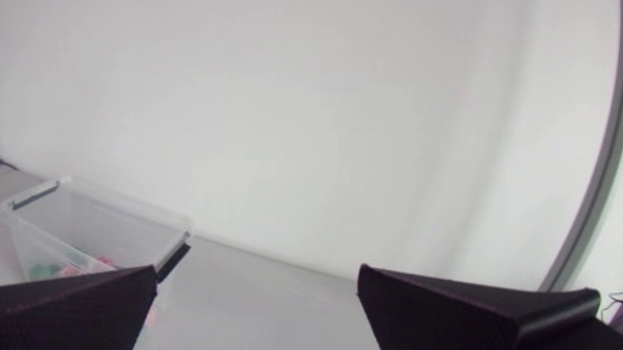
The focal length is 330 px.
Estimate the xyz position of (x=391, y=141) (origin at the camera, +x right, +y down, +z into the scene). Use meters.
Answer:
(0.177, -0.074, 0.704)

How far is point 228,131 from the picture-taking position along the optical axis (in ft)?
2.307

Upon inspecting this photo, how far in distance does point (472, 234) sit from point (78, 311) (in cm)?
85.8

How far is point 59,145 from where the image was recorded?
710 mm

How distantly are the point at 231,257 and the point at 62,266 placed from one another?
430 millimetres

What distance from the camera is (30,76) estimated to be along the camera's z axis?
0.651 m

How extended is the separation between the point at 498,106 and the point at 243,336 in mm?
735

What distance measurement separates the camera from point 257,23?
63.7cm

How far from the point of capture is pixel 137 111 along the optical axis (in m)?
0.688

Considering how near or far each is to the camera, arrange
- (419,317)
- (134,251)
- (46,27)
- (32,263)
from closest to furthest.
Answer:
(419,317), (32,263), (134,251), (46,27)

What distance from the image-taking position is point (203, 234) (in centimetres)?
77.5

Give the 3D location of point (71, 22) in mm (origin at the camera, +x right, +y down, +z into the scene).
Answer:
(-608, -419, 615)

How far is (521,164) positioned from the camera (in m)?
0.710

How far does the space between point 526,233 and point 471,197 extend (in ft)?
0.768

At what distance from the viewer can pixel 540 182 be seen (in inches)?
28.38

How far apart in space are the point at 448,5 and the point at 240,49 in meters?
0.477

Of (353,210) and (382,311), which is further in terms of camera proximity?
(353,210)

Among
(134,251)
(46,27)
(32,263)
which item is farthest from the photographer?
(46,27)

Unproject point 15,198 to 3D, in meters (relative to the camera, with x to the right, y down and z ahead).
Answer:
(-0.458, 0.032, 0.353)

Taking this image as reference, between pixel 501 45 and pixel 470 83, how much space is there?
138 millimetres

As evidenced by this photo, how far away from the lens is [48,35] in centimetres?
62.1

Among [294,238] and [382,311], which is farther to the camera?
[294,238]
